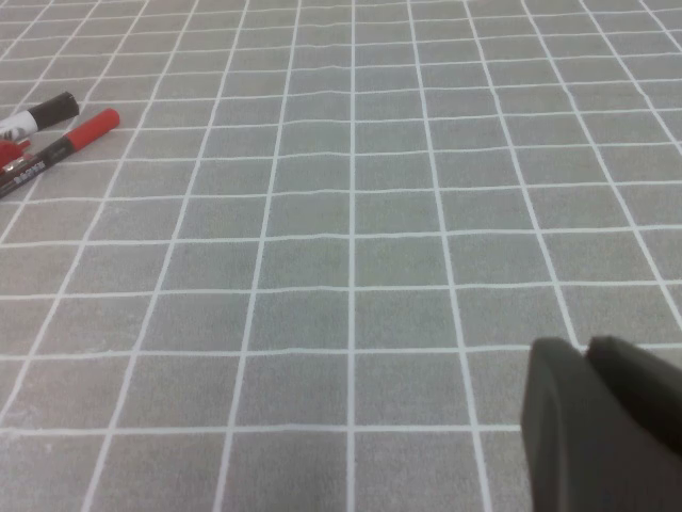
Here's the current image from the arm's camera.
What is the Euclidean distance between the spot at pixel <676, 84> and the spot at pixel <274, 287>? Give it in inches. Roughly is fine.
12 inches.
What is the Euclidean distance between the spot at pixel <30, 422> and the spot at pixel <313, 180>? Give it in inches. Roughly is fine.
8 inches.
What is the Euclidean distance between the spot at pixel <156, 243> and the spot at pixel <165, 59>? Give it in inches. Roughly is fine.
9 inches.
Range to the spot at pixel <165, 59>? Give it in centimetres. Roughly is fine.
51 centimetres.
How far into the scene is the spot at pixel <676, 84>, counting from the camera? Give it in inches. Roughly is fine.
17 inches.
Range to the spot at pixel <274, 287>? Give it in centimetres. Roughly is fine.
32 centimetres.
